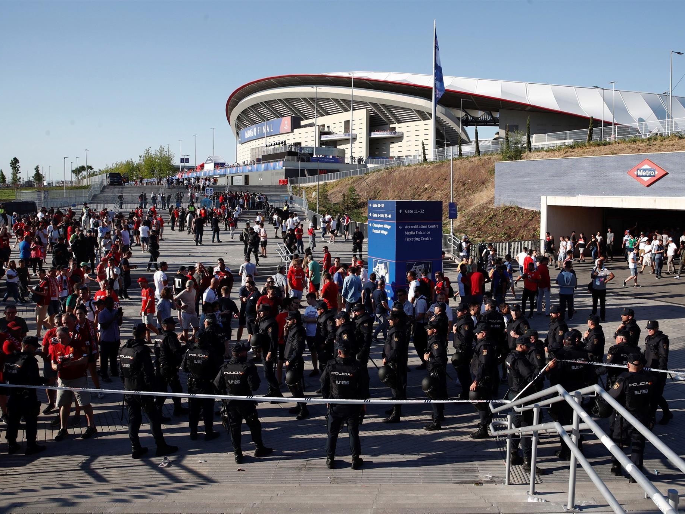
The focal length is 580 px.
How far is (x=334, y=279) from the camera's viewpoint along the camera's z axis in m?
13.8

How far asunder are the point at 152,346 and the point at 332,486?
6.63 m

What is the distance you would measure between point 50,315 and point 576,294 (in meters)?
14.3

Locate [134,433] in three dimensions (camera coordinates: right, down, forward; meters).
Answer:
(-2.43, 2.06, 6.72)

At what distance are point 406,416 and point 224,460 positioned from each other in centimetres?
268

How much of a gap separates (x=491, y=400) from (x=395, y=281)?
26.6 ft

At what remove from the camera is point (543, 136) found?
125 feet

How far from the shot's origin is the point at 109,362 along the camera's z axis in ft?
32.4

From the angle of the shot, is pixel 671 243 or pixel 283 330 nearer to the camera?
pixel 283 330

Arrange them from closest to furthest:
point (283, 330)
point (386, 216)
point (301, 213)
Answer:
1. point (283, 330)
2. point (386, 216)
3. point (301, 213)

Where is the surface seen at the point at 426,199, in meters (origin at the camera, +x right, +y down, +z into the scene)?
(6.53, -4.47, 44.72)

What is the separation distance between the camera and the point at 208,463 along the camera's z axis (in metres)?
6.59

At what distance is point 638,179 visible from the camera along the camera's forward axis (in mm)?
23944

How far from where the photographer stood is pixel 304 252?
77.1ft

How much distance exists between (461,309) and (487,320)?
0.53 m

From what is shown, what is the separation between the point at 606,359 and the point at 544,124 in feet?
187

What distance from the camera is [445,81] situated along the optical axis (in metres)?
65.1

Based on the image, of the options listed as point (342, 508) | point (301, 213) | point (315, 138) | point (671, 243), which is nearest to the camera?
point (342, 508)

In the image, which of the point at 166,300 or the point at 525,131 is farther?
the point at 525,131

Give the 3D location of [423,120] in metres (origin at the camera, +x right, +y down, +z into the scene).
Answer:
(10.28, -17.28, 73.35)

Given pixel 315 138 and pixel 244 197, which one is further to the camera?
pixel 315 138

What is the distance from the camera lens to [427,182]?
45.2 meters

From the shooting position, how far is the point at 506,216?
3155cm
